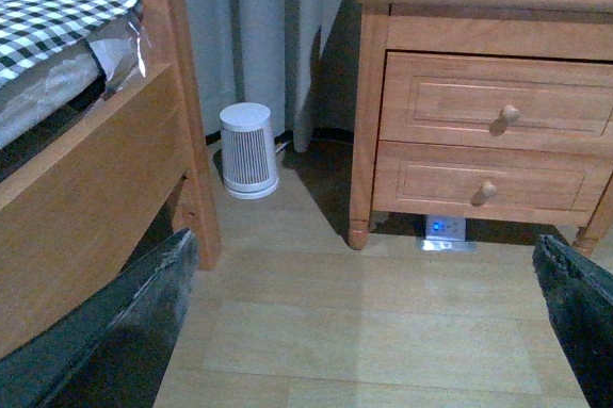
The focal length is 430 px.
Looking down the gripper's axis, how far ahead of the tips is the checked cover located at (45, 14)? 34.5 cm
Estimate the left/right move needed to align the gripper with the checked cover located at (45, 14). Left by 28.0 cm
